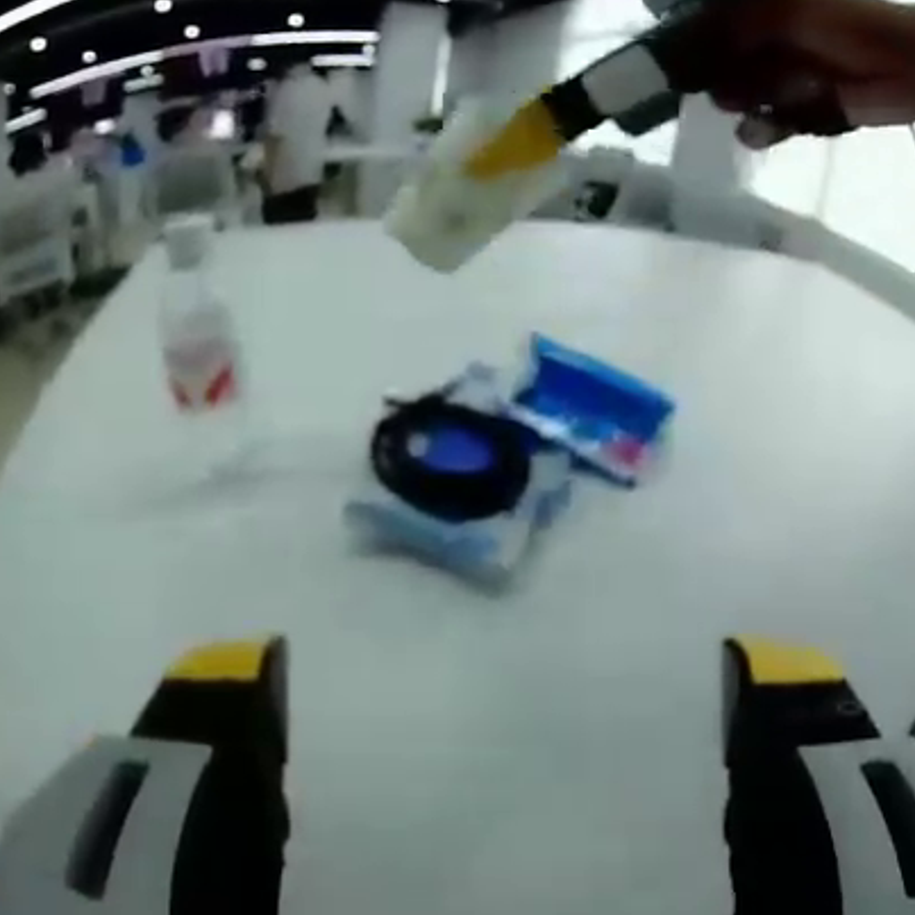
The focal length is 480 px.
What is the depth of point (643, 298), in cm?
73.6
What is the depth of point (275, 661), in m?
0.094
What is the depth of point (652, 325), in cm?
63.6
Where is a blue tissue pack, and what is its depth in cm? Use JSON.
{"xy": [598, 412], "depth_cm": 37.4}
